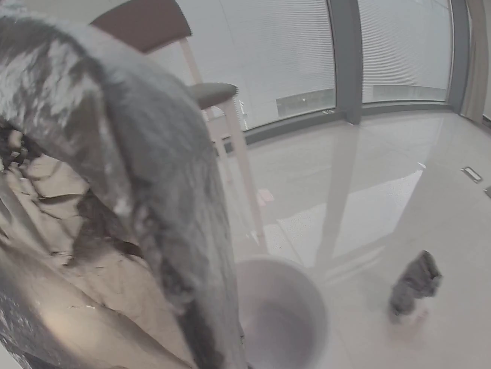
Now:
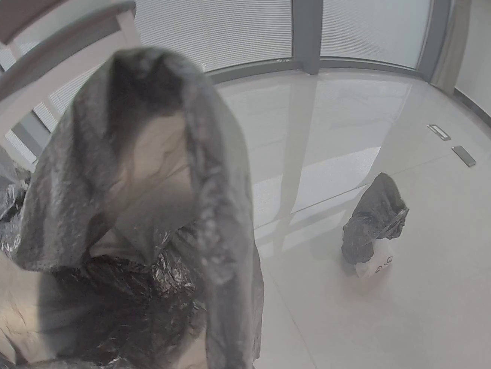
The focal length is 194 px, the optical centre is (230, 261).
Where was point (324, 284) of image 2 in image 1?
[375, 331]
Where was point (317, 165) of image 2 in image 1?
[367, 224]
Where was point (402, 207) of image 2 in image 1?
[438, 275]
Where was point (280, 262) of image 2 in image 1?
[341, 313]
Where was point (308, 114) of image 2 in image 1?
[354, 170]
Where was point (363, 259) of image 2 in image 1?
[406, 312]
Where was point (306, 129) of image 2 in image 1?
[354, 187]
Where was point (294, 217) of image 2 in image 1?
[351, 274]
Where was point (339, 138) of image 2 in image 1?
[383, 195]
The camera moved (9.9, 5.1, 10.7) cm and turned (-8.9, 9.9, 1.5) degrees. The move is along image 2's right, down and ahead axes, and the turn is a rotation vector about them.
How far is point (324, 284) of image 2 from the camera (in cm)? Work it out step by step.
In image 1: (375, 331)
Lens distortion: too large to triangulate
Depth by eye ≈ 35.8 cm
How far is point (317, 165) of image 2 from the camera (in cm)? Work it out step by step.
In image 1: (367, 224)
Lens distortion: too large to triangulate
Depth by eye ≈ 48.3 cm
